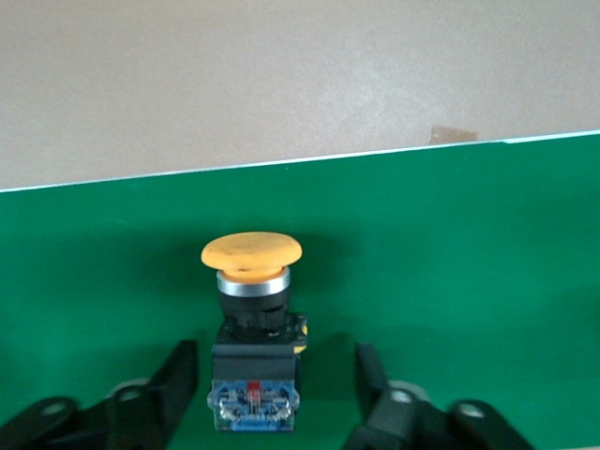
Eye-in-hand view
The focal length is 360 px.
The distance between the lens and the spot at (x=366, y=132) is 9 inches.
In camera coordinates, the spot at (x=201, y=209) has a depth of 6 inches.
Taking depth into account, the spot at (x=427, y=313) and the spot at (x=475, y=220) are 2 inches apart.
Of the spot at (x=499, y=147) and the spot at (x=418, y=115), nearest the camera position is the spot at (x=499, y=147).
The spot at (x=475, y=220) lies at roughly 6 inches from the camera.
